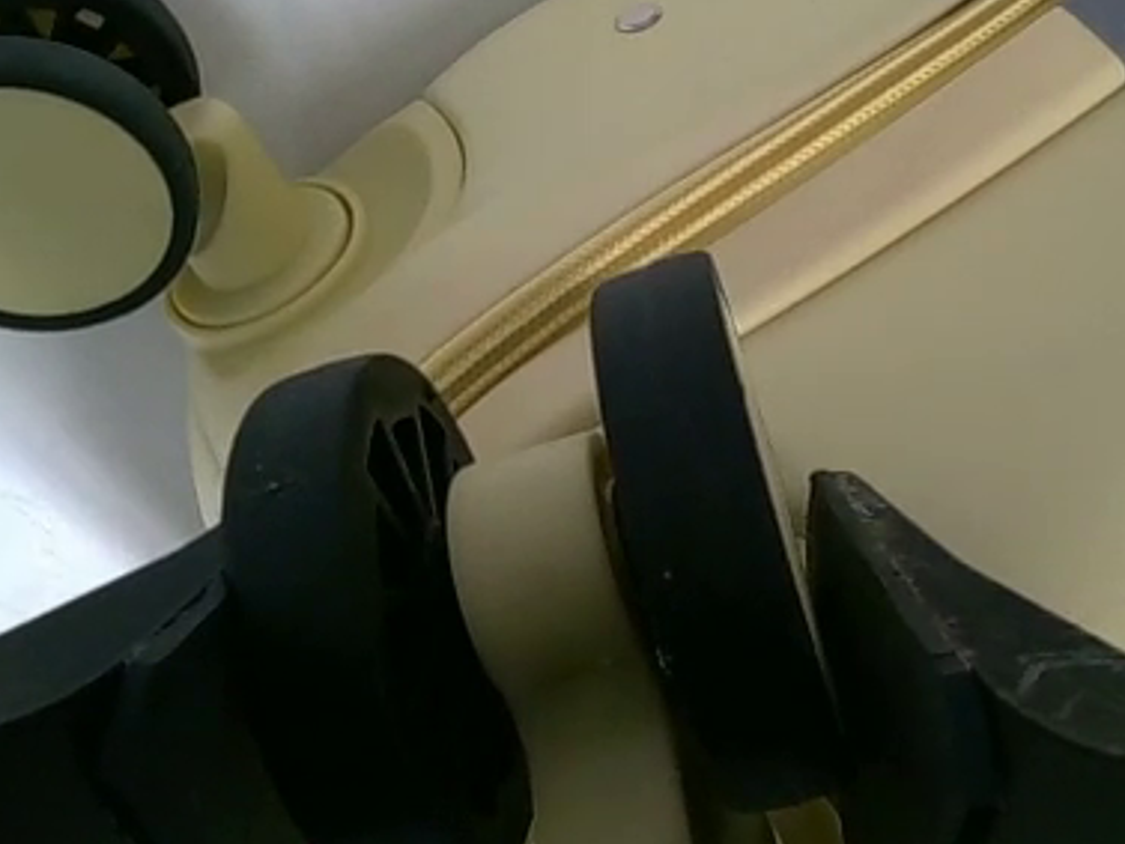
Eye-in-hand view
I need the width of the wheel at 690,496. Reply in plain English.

1.5 cm or so.

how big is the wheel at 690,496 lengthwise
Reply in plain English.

Somewhere around 5.7 cm.

